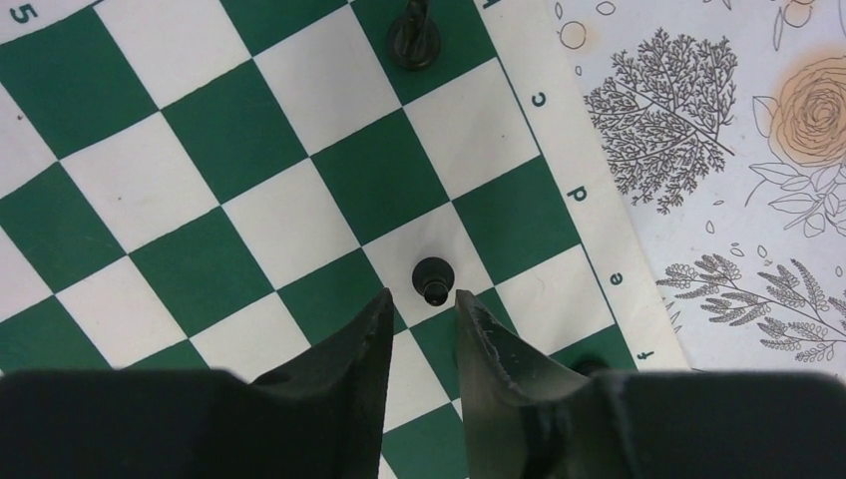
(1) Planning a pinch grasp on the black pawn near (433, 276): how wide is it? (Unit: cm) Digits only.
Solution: 1.6
